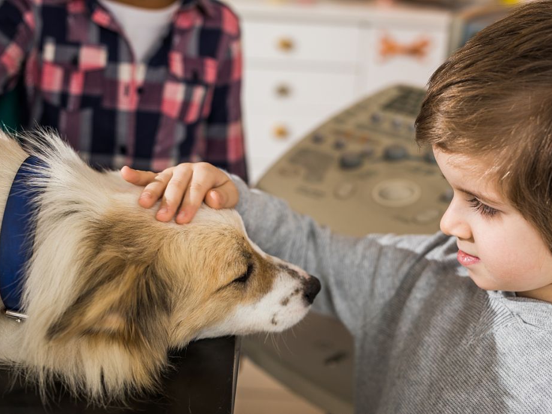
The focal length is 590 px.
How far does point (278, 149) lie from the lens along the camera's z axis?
3219 mm

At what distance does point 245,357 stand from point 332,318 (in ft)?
1.44

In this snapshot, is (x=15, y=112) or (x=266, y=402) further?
(x=266, y=402)

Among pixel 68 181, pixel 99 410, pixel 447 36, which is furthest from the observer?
pixel 447 36

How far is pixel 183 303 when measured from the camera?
29.4 inches

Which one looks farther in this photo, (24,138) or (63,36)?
(63,36)

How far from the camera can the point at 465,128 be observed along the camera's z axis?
0.65 metres

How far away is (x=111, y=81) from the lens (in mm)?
1356

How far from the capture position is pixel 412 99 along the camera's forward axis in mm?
1531

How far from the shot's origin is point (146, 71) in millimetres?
1374

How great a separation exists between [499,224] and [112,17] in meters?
1.00

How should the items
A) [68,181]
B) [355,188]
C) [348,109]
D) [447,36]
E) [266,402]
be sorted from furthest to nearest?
[447,36] → [266,402] → [348,109] → [355,188] → [68,181]

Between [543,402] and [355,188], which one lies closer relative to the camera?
[543,402]

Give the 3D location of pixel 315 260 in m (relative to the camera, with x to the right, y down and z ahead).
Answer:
(0.07, 0.09, 0.98)

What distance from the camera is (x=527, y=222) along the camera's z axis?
2.12ft

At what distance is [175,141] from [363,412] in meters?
0.79

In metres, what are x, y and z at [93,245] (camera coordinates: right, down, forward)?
(-0.21, 0.05, 0.69)

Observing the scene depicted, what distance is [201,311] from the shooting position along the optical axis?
0.75 meters

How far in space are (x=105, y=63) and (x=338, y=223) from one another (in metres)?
0.66

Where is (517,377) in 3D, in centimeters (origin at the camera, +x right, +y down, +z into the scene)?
(30, 21, 72)

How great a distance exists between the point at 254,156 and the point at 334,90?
1.84 ft

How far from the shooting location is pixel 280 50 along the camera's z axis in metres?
3.00

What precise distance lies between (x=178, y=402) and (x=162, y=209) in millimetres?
248
